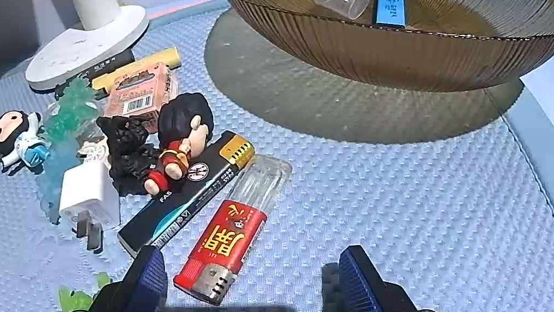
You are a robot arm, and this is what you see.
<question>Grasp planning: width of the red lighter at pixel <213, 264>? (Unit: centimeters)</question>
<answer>approx. 2.0 cm</answer>
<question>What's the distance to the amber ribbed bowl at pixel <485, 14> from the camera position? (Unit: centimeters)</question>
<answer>approx. 23.4 cm</answer>
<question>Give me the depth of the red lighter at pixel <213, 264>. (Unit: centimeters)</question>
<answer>approx. 13.4 cm</answer>
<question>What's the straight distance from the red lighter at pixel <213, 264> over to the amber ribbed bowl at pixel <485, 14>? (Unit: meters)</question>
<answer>approx. 0.315 m</answer>
